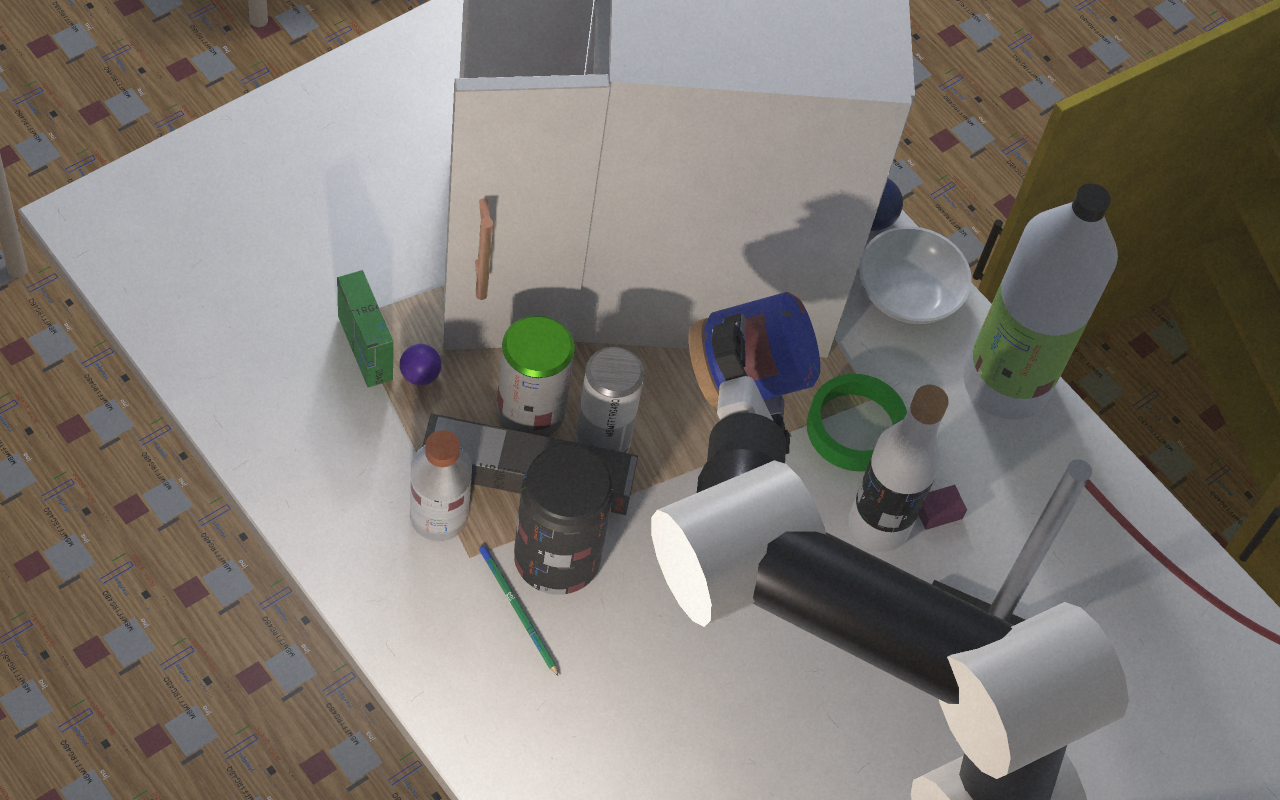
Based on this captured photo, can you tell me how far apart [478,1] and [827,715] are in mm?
735

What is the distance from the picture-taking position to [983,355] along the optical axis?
215.0 centimetres

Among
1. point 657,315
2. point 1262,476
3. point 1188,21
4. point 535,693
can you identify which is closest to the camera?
point 535,693

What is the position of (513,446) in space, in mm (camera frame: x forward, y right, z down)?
(2079, -117, 43)

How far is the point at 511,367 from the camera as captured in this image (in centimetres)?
203.1

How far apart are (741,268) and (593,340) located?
0.189m

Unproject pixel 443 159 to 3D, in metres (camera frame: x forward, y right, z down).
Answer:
(2.287, -0.200, -0.245)

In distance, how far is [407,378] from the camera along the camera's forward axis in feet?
6.973

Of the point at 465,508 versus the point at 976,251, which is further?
the point at 976,251

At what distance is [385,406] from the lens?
2.133 m

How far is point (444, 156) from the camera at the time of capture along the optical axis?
2289 mm

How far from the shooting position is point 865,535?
2.094 meters

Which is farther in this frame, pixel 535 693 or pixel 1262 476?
pixel 1262 476

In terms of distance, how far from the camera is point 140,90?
342.7 centimetres

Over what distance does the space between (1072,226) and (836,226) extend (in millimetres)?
208

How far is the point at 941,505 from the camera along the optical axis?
6.950 feet

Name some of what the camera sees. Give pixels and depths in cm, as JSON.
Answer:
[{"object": "bottle", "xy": [440, 487], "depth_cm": 198.2}, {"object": "box", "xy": [365, 328], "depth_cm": 208.9}]

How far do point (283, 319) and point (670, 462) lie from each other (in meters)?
0.400
